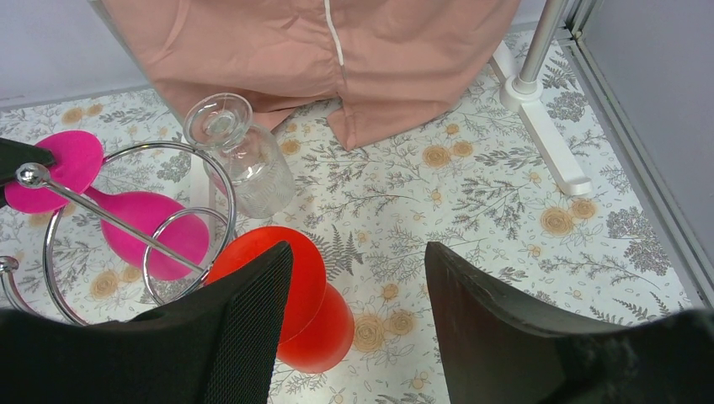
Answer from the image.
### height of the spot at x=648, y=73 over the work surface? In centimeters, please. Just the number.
2.9

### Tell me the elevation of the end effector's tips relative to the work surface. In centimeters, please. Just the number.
31.0

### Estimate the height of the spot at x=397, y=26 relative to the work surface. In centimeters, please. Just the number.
15.4

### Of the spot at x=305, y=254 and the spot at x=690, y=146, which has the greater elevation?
spot at x=305, y=254

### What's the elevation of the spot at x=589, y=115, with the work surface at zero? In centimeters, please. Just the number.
0.0

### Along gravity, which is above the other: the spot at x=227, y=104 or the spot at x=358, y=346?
spot at x=227, y=104

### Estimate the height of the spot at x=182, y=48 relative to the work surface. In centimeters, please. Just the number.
20.7

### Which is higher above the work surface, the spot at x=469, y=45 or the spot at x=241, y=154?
spot at x=241, y=154

